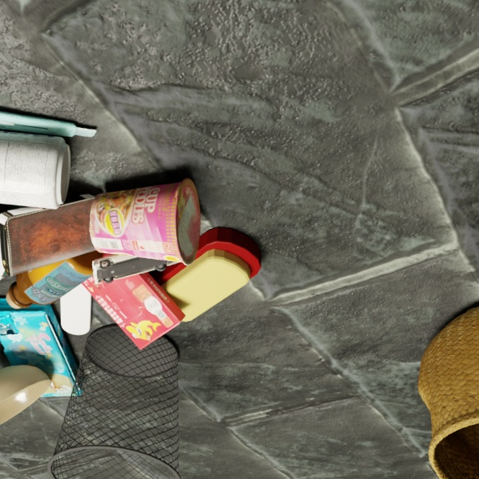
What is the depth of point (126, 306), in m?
0.957
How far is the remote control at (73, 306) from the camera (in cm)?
105.2
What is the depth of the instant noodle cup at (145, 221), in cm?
85.1
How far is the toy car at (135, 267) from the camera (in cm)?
91.1
